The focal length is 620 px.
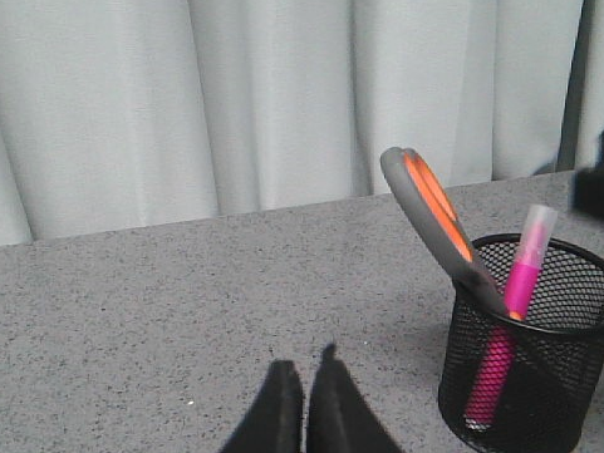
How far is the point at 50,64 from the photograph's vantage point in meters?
0.486

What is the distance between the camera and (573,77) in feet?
2.134

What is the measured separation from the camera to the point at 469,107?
0.578 meters

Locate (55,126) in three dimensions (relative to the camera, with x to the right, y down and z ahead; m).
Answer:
(-0.201, -0.082, 0.511)

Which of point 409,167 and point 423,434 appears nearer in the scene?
point 409,167

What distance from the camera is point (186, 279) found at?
0.485 metres

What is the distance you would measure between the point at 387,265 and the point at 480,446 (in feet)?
0.612

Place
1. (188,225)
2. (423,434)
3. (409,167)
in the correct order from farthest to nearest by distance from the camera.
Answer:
(188,225), (423,434), (409,167)

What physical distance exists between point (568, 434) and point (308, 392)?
14.2 centimetres

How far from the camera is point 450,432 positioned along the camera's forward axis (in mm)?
355

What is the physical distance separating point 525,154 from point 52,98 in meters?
0.478

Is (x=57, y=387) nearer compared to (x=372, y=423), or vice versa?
(x=372, y=423)

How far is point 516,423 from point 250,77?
33.8 cm

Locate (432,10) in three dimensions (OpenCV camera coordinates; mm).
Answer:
(110, -182, 524)

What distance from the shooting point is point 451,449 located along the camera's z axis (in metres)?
0.344

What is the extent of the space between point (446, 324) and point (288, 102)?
0.229 meters

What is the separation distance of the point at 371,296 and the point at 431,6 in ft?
0.822

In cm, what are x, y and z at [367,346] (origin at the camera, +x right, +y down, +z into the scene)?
(4.4, 8.1, 41.8)

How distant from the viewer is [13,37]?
0.475 metres

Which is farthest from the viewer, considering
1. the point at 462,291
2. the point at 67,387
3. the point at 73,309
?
the point at 73,309

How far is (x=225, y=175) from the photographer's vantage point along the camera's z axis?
57.4 centimetres

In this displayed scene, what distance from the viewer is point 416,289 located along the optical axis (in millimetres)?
474

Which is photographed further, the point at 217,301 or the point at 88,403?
the point at 217,301
